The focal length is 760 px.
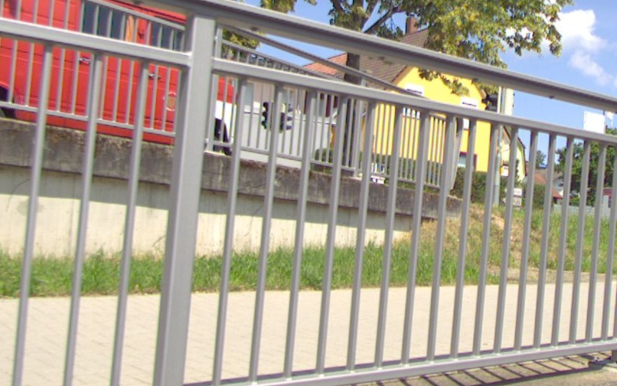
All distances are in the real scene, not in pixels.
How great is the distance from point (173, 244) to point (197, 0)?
205 inches

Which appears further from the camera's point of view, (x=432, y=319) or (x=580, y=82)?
(x=432, y=319)

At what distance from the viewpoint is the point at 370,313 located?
5557 mm

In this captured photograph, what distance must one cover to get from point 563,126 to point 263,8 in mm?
1559

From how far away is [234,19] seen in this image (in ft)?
8.00

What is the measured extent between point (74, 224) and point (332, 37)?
4565 mm

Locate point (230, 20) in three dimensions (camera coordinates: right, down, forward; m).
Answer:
(-0.23, -0.50, 2.35)

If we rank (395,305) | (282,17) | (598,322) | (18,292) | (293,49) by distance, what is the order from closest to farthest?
(282,17) → (598,322) → (18,292) → (395,305) → (293,49)

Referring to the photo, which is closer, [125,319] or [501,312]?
[125,319]

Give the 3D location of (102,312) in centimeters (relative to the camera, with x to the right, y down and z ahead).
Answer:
(-130, 74, 503)

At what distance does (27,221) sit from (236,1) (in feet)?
15.0

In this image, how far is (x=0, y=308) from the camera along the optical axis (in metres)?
5.03

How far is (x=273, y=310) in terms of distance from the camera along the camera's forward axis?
213 inches

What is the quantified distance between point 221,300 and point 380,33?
10.9 ft

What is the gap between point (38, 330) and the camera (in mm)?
4356

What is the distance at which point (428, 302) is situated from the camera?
6248 millimetres

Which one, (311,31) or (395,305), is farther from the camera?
(395,305)

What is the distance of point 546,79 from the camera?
3169 millimetres

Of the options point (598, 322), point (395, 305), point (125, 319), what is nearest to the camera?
point (125, 319)

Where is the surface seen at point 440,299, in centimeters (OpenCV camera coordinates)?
(117, 89, 656)

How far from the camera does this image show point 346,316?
5.33 meters

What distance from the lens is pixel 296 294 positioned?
6433 mm

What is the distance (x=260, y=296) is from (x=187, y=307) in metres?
0.96
